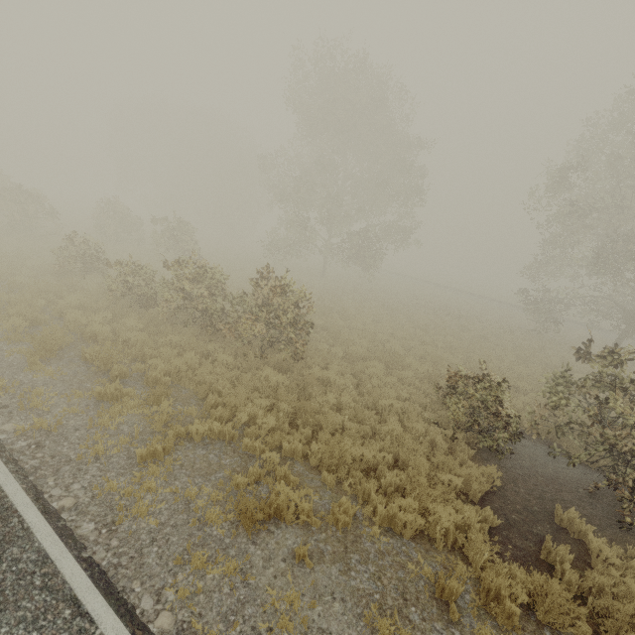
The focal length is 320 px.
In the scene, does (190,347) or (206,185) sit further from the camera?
(206,185)

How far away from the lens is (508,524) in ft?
20.9

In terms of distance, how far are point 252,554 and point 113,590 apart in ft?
5.56

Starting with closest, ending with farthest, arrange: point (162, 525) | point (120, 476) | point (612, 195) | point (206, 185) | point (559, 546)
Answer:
point (162, 525), point (120, 476), point (559, 546), point (612, 195), point (206, 185)

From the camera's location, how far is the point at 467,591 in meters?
4.71

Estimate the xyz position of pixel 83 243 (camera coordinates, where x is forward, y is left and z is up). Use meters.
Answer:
(14.07, 10.35, 3.28)

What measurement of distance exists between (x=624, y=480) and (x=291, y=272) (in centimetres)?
2461

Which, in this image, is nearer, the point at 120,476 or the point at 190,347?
the point at 120,476

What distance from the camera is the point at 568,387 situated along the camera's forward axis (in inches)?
323

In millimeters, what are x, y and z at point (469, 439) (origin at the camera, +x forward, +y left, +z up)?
(8789, -4216, -3365)

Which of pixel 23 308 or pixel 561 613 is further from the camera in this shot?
pixel 23 308

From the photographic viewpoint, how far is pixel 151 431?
649 centimetres

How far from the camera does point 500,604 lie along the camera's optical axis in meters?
4.50

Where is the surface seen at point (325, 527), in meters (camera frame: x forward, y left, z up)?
(5.22, -0.14, -3.45)

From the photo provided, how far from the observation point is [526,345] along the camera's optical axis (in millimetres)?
20188

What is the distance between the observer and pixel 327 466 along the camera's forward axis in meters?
6.54

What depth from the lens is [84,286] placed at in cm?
1352

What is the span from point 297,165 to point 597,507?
29.7 m

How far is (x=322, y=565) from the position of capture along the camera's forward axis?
4.62 m

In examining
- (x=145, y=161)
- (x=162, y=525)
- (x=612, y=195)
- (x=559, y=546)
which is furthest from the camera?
(x=145, y=161)
